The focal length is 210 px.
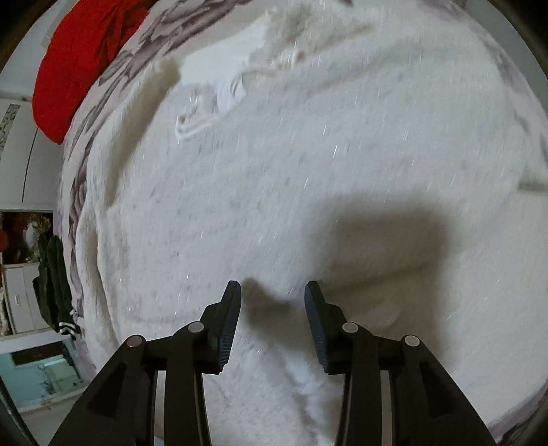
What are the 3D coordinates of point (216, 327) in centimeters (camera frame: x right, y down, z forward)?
(-2.2, 3.9, 8.1)

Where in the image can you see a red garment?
(75, 58)

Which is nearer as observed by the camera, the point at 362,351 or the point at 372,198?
the point at 362,351

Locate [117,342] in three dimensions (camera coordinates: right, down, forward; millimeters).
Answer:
(-162, 115, 162)

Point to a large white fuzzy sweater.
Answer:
(291, 165)

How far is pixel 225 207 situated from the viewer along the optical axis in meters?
0.128

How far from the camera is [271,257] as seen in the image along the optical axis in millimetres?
120

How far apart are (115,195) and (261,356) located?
0.615 ft

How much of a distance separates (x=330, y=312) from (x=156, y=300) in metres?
0.133

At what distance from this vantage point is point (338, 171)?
0.109m

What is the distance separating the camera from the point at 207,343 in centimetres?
7.5

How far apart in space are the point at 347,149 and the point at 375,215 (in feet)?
0.131

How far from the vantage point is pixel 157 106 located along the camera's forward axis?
0.150 m

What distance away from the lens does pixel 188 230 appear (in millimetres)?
136

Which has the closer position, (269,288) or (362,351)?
(362,351)

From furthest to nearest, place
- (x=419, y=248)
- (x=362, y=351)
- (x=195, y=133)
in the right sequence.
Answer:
1. (x=195, y=133)
2. (x=419, y=248)
3. (x=362, y=351)

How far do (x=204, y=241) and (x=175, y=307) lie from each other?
0.057 metres

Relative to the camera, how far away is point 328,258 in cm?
11.1

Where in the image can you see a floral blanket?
(81, 172)

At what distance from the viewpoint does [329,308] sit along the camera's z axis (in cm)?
8.9
